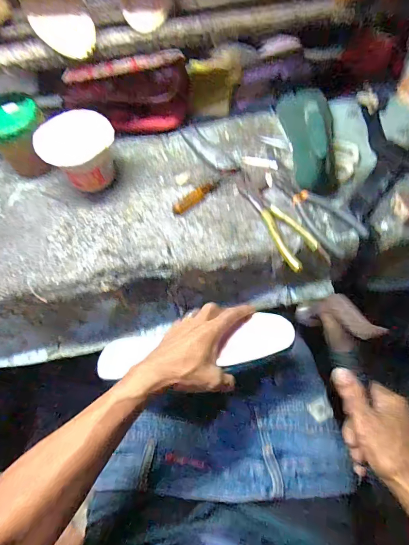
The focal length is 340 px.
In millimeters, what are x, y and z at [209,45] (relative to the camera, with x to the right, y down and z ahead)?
(7, -329, 490)

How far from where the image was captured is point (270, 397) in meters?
0.512

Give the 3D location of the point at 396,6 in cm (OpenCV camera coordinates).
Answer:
(33.6, -46.8, 59.5)

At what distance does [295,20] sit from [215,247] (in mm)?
354

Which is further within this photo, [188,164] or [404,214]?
[188,164]

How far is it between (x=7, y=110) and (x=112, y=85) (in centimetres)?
22.3

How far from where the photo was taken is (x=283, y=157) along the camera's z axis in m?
0.588

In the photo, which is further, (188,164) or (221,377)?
(188,164)

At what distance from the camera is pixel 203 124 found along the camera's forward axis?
0.627 metres

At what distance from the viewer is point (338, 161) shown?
0.571 metres

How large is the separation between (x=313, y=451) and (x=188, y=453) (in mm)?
179

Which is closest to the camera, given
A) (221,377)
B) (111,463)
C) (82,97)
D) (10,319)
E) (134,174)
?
(221,377)

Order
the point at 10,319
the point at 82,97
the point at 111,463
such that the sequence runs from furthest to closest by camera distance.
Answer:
the point at 82,97 > the point at 10,319 > the point at 111,463

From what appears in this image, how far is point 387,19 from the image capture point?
0.608 m

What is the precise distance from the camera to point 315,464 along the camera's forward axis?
1.506 ft

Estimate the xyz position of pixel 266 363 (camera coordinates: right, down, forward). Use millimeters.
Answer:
(99, 146, 544)

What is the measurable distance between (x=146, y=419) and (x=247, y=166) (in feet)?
1.443

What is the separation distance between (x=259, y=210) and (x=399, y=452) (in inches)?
13.99

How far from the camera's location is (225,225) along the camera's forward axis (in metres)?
0.527

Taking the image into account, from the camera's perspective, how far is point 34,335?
564 millimetres

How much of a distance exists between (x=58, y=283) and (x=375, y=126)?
60.4 centimetres

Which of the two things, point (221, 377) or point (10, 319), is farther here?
point (10, 319)

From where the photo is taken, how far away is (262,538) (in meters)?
0.433
